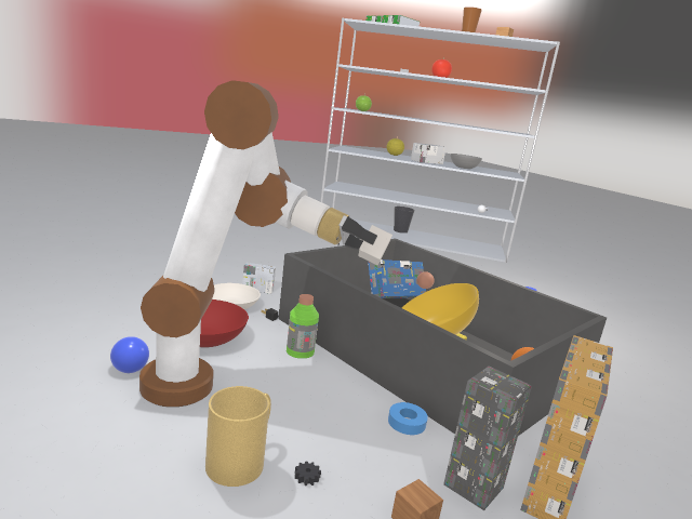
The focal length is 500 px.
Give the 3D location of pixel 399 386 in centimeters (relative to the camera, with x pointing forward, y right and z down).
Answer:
(97.4, 10.3, 24.5)

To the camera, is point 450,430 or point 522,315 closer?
point 450,430

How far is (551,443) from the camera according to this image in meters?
0.692

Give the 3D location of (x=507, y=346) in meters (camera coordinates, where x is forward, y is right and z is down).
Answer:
(1.227, 0.394, 0.212)

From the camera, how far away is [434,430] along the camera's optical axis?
2.925 feet

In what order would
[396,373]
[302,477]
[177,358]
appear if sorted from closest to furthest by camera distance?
[302,477] < [177,358] < [396,373]

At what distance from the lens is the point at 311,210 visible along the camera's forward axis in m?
0.834

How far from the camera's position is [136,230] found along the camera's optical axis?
177.2 centimetres

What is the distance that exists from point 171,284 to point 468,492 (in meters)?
0.549

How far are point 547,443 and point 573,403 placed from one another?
2.88 inches

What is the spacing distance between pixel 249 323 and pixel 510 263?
3.977ft

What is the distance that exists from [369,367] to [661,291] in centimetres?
145.1

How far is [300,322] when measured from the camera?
1.047m

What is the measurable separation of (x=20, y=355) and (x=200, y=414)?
15.30 inches

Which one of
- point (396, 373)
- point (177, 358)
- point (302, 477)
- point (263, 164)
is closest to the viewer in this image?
point (302, 477)

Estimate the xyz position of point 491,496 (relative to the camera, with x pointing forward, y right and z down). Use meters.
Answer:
(0.733, 0.212, 0.345)

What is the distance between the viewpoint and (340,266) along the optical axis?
131.8 cm

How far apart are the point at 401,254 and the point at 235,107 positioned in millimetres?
811

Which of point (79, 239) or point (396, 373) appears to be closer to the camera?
point (396, 373)

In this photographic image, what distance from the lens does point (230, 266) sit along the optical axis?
61.14 inches

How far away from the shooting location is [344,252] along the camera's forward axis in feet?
4.307

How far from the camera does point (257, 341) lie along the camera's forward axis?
44.12 inches

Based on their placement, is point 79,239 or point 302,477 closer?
point 302,477
